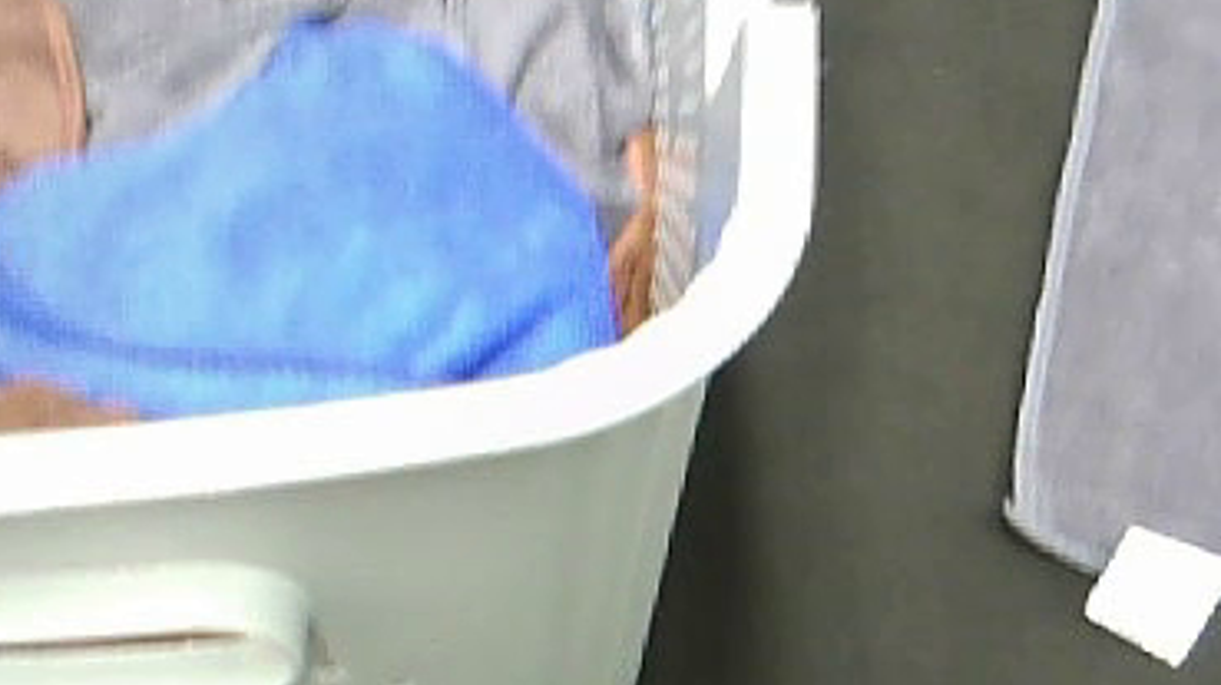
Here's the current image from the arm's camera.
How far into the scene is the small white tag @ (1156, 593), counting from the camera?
approximately 40.8 cm
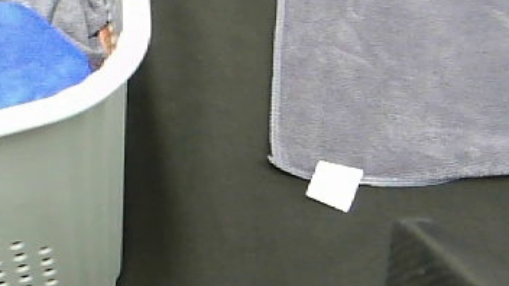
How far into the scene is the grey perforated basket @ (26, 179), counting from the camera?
approximately 25.0 cm
